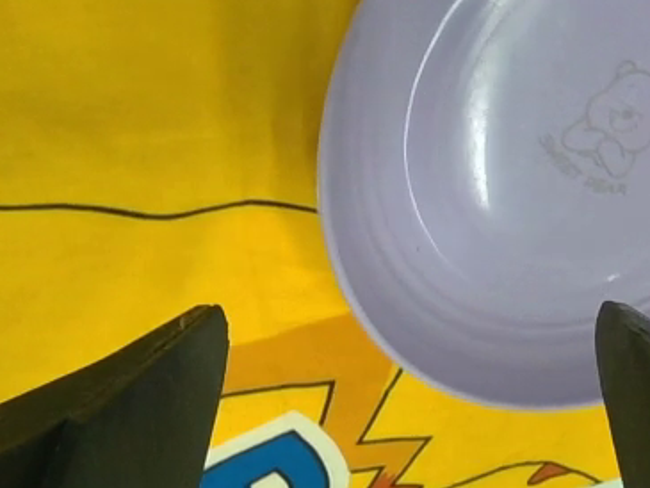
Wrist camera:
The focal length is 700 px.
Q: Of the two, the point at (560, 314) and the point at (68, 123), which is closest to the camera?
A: Of the point at (560, 314) and the point at (68, 123), the camera is closer to the point at (68, 123).
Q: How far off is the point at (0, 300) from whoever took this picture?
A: The distance from the camera to the point at (0, 300) comes out to 20.6 centimeters.
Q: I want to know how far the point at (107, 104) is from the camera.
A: The point at (107, 104) sits 18.2 centimeters from the camera.
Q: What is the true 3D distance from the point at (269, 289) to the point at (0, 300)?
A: The point at (269, 289) and the point at (0, 300) sit about 7.5 centimeters from each other.
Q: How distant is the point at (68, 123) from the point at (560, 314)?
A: Measured in 3D, the distance from the point at (560, 314) to the point at (68, 123) is 17.2 centimeters.
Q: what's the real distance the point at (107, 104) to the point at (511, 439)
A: Taking depth into account, the point at (107, 104) and the point at (511, 439) are 20.6 centimeters apart.
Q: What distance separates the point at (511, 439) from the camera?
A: From where the picture was taken, the point at (511, 439) is about 28.7 centimeters away.
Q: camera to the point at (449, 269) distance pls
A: The picture puts the point at (449, 269) at a depth of 22.5 centimeters.
